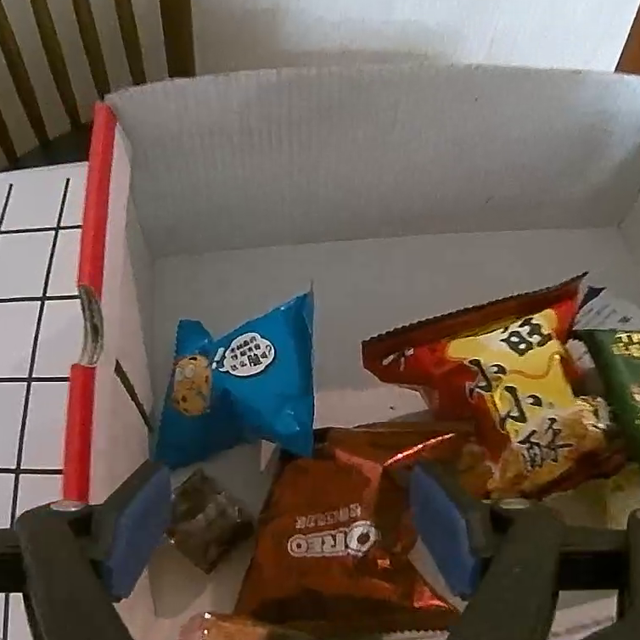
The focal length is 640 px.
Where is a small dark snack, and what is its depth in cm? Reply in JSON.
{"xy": [205, 520], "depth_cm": 23.9}
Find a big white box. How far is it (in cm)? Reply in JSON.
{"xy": [383, 154], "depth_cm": 28.7}
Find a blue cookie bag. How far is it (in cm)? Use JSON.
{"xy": [238, 384], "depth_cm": 24.2}
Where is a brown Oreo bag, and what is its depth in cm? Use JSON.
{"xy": [341, 546], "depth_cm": 20.9}
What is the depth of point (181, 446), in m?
0.263
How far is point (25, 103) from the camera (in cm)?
78.8
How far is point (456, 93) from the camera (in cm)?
26.1
